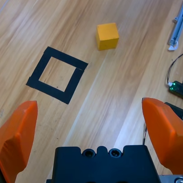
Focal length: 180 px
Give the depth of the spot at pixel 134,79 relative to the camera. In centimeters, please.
38.9 cm.
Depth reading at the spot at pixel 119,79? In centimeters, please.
38.8 cm.
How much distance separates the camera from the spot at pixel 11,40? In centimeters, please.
40.3 cm.
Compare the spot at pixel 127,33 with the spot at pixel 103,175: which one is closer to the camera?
The spot at pixel 103,175.
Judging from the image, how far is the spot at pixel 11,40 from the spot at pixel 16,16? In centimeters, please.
6.5 cm.
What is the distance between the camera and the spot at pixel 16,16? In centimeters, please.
42.1 cm.
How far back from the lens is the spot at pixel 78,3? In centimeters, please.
43.7 cm.
